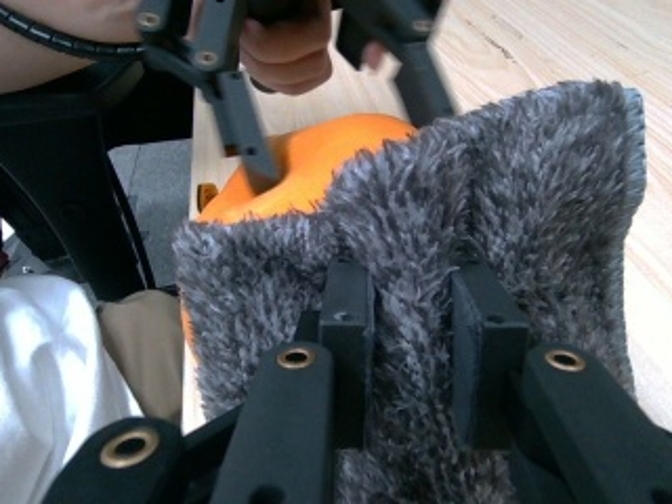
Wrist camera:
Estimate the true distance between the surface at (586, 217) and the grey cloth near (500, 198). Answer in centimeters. 2.2
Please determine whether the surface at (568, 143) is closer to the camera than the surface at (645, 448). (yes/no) no
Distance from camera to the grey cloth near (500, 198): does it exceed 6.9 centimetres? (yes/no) yes
